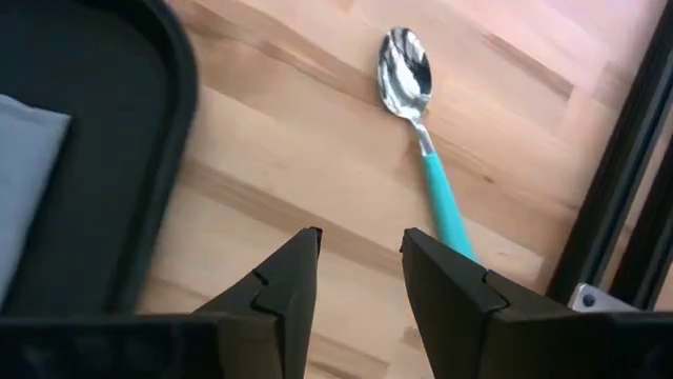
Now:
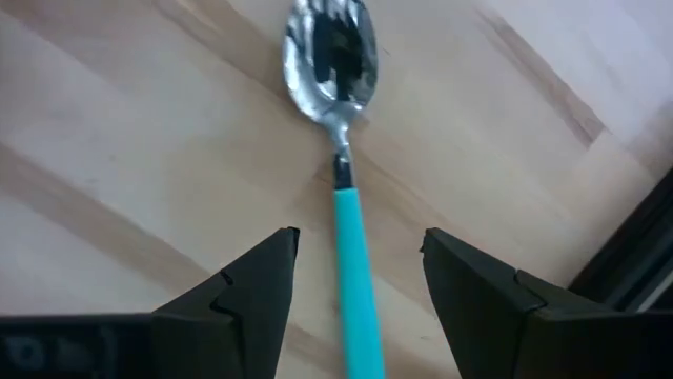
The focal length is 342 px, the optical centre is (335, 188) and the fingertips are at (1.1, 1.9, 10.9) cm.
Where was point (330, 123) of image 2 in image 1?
[410, 116]
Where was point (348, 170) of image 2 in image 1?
[428, 143]
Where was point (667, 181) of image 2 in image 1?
[625, 112]
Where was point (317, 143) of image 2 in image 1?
[403, 131]
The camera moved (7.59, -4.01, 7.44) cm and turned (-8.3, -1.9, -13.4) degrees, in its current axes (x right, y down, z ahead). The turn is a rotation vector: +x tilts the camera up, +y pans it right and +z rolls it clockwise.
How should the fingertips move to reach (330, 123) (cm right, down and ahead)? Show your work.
Match in image 1: (410, 116)
Lens distortion: small
Corrected for the turn = (410, 116) rotated by (8.3, 1.9, 13.4) degrees = (446, 84)
Parallax in x = 446 - 330 = 116 px
Pixels from centre = 446 - 335 = 111 px
Depth = (focal length * move right - pixels from centre * move ahead) / parallax = (342 * 7.59 - 111 * 7.44) / 116 = (2595.78 - 825.84) / 116 = 1769.94 / 116 = 15.3 cm
Right of the camera = (x - centre x) * depth / focal length = (330 - 335) * 15.3 / 342 = -0.2 cm
Down from the camera = (y - centre y) * depth / focal length = (123 - 188) * 15.3 / 342 = -2.9 cm
From the fingertips = (right, down, depth) - fingertips = (-0.2, -2.9, 15.3) - (1.1, 1.9, 10.9) = (-1.3, -4.8, 4.4) cm
Between the fingers? no
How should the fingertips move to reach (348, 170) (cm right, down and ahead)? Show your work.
Match in image 1: (428, 143)
Lens distortion: small
Corrected for the turn = (428, 143) rotated by (8.3, 1.9, 13.4) degrees = (457, 116)
Parallax in x = 457 - 348 = 109 px
Pixels from centre = 457 - 335 = 122 px
Depth = (focal length * move right - pixels from centre * move ahead) / parallax = (342 * 7.59 - 122 * 7.44) / 109 = (2595.78 - 907.68) / 109 = 1688.1 / 109 = 15.5 cm
Right of the camera = (x - centre x) * depth / focal length = (348 - 335) * 15.5 / 342 = 0.6 cm
Down from the camera = (y - centre y) * depth / focal length = (170 - 188) * 15.5 / 342 = -0.8 cm
From the fingertips = (right, down, depth) - fingertips = (0.6, -0.8, 15.5) - (1.1, 1.9, 10.9) = (-0.5, -2.7, 4.6) cm
Between the fingers? no
